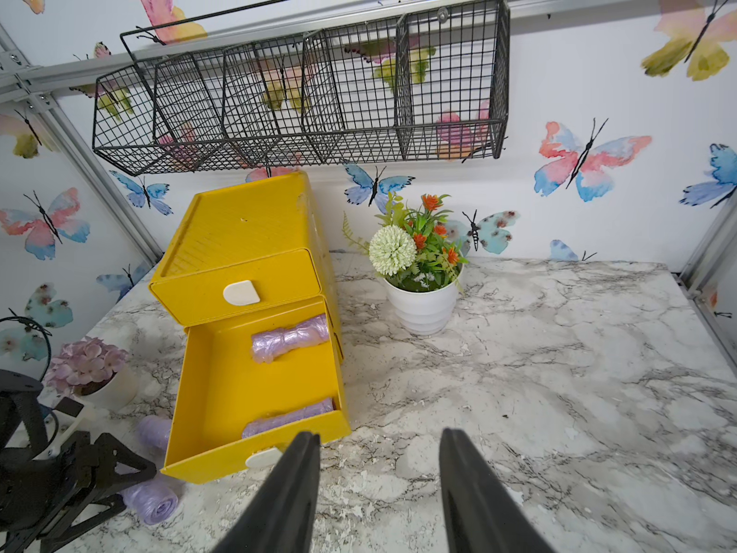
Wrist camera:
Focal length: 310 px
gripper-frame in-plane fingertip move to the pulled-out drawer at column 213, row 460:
161 millimeters to the left, 208 millimeters down
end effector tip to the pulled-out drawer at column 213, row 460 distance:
296 millimeters
